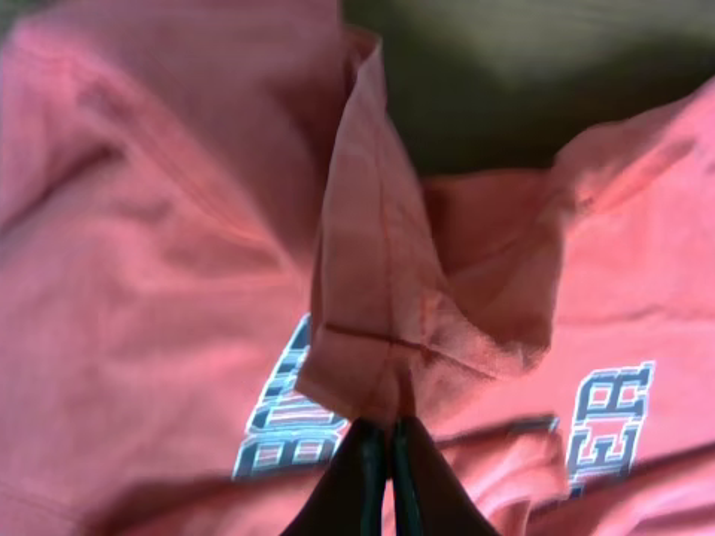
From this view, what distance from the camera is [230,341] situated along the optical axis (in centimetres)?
19.9

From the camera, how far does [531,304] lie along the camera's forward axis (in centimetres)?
18.0

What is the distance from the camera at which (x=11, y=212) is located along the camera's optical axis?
0.549 ft

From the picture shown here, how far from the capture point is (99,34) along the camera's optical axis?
0.151 metres

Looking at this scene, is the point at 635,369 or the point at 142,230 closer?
the point at 142,230

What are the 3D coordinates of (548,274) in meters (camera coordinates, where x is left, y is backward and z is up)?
(-0.076, -0.186, -0.003)

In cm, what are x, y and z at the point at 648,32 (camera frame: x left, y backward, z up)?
(-12.7, -20.1, 10.3)

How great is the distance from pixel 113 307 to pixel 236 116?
0.081m

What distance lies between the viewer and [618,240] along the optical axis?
0.758 ft

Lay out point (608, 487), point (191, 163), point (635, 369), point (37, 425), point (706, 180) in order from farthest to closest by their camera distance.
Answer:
point (608, 487)
point (635, 369)
point (706, 180)
point (37, 425)
point (191, 163)

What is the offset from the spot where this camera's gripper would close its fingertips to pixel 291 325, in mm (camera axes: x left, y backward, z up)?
(32, -106, 10)

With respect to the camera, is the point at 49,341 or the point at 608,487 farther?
the point at 608,487

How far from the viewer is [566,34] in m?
0.193

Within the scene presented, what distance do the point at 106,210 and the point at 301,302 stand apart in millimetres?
77

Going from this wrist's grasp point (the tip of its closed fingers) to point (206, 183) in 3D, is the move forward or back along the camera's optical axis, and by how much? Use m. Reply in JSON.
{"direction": "forward", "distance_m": 0.075}

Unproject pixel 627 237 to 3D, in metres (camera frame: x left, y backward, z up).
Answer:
(-0.134, -0.231, 0.015)

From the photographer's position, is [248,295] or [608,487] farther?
[608,487]

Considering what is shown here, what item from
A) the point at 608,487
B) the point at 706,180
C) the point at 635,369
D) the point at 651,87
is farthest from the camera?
the point at 608,487

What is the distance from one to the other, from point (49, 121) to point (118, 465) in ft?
0.446

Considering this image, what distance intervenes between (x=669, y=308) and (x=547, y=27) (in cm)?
16.4

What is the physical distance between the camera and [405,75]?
0.604ft

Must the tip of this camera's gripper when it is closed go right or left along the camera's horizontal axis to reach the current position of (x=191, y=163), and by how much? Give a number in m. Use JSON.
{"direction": "left", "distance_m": 0.061}

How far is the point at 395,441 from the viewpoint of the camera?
0.272 ft

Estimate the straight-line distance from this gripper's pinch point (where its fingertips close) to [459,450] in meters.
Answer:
0.162

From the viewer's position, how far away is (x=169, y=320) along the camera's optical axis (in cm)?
18.8

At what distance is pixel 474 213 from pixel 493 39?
6.9 centimetres

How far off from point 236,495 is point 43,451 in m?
0.076
